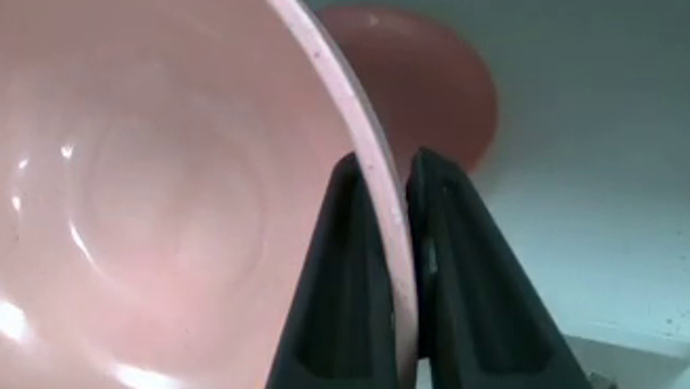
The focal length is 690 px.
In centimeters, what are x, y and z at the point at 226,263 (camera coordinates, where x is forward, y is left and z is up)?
(15.2, 2.6, -1.6)

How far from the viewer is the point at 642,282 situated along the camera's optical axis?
0.290 metres

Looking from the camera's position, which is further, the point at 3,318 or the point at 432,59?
the point at 432,59

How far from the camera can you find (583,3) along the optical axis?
0.378m

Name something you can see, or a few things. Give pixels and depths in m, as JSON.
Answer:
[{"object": "bowl", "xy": [43, 230], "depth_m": 0.164}]

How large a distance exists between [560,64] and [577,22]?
0.032 m

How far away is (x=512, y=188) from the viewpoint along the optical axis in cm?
32.3

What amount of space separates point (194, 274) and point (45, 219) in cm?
4.0

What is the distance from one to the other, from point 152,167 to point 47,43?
0.034m

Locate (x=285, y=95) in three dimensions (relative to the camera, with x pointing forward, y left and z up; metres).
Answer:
(0.133, 0.012, 0.019)

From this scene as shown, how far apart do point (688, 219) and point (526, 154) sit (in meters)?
0.078

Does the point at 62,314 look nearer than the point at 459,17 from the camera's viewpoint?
Yes

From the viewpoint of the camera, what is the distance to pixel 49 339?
0.537 ft

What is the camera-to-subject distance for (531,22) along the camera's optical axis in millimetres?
377

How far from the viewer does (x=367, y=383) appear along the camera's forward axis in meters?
0.075

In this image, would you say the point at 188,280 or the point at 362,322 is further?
the point at 188,280

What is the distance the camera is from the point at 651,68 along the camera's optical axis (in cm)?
34.7

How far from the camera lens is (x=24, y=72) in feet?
0.496
